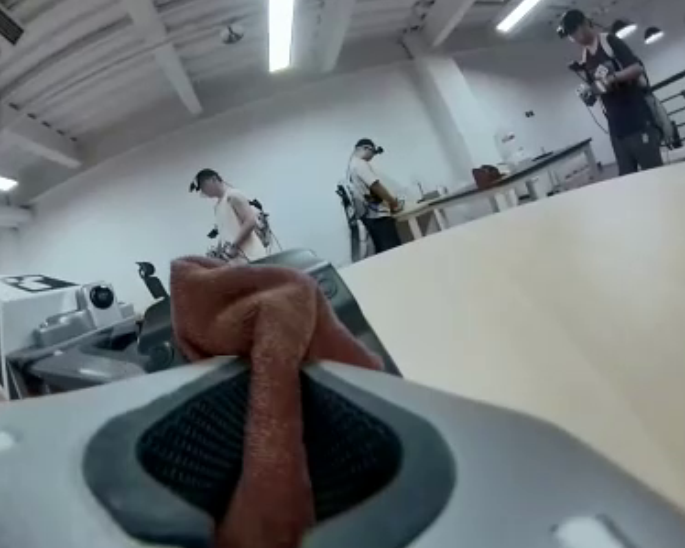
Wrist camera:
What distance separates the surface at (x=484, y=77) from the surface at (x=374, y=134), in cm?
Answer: 215.4 centimeters
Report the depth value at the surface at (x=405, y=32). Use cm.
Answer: 301.4 centimeters
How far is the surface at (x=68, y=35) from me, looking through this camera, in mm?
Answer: 963 millimeters
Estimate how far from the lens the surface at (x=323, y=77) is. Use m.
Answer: 3.002 meters
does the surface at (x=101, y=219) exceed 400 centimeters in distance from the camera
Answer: no
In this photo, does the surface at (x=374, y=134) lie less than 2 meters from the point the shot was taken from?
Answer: no
